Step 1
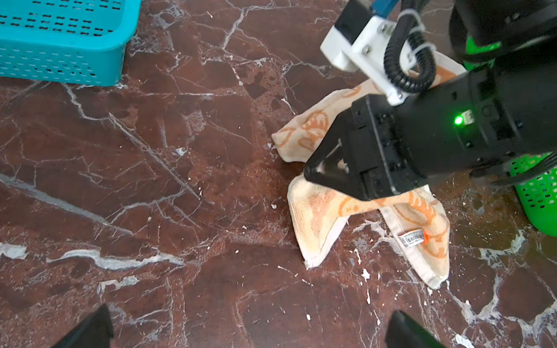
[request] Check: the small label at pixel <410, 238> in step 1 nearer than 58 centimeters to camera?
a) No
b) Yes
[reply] b
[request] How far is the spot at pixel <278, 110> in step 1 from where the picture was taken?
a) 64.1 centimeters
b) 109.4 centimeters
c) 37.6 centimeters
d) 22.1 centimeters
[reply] c
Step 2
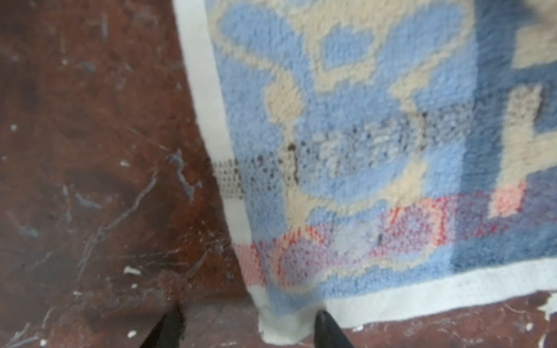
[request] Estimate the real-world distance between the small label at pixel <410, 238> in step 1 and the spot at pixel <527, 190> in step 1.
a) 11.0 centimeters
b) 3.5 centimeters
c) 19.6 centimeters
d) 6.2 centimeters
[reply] c
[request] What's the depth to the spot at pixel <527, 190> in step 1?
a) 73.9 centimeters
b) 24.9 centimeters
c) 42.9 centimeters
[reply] c
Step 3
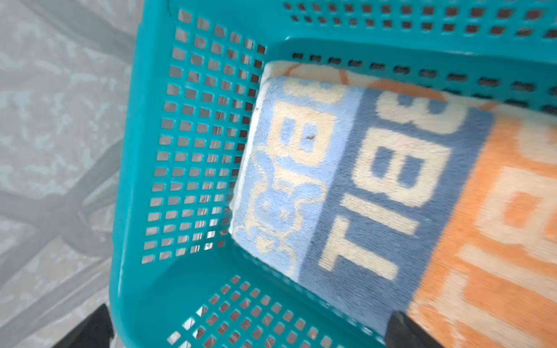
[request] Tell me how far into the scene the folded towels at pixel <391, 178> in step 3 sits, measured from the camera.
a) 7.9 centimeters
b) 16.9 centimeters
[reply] b
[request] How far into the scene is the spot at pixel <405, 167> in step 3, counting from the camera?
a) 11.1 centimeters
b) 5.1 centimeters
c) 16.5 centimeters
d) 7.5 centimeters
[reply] c
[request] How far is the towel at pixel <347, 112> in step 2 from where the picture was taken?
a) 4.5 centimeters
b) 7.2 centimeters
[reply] b
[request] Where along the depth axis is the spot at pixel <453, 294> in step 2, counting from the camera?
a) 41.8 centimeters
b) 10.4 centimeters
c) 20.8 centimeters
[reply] b
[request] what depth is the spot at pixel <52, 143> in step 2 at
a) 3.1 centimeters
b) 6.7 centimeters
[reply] b
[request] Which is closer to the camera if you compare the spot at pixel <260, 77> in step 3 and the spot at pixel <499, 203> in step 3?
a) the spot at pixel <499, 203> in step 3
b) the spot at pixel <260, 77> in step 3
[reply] a
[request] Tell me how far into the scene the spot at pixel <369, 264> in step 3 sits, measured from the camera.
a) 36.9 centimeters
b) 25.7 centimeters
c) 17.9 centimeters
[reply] c
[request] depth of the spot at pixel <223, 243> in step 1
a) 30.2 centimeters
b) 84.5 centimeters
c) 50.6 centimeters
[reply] a
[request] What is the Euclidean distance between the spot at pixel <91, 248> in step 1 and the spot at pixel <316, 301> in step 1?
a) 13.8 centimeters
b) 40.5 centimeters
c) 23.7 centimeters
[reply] c
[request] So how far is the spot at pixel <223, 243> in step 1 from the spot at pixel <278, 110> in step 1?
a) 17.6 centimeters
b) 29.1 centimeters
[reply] a
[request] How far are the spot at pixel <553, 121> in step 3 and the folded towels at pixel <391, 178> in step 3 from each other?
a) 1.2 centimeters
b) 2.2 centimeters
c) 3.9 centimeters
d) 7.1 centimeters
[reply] d
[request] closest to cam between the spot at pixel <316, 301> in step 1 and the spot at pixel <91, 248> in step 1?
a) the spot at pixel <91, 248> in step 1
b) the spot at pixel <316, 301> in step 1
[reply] a
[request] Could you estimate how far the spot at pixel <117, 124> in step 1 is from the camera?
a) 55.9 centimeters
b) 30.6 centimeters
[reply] b
